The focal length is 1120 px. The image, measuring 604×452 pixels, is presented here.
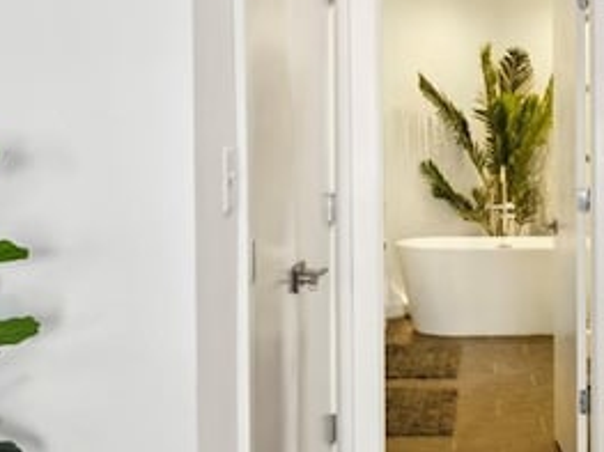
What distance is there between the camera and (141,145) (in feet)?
5.86

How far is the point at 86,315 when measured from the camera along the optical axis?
5.94ft

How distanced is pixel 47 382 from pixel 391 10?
6.00 m

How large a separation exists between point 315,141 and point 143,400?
1.47 metres

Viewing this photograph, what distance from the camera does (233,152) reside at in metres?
2.04

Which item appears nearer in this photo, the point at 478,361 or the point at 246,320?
the point at 246,320

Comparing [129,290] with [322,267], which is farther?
[322,267]

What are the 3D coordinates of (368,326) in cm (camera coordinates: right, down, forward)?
(21, 32, 351)

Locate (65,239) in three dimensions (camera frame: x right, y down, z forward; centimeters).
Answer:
(-36, 2, 181)

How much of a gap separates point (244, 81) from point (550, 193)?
5.21 meters

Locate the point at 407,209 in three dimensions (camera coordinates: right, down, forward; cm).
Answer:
(73, -11, 766)

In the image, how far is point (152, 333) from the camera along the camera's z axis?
179cm

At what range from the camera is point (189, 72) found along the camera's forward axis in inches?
70.1

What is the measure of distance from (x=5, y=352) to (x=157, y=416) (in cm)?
26

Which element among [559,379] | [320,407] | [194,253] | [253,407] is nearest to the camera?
[194,253]

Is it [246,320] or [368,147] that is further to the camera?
[368,147]

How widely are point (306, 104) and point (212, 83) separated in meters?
1.09

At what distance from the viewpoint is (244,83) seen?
208cm

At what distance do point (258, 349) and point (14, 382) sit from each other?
608mm

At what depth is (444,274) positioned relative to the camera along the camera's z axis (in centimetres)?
691

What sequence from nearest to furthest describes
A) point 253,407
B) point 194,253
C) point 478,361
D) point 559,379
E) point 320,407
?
point 194,253
point 253,407
point 320,407
point 559,379
point 478,361

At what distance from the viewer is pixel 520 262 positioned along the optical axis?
22.3ft

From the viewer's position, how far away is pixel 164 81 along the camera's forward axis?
178 cm
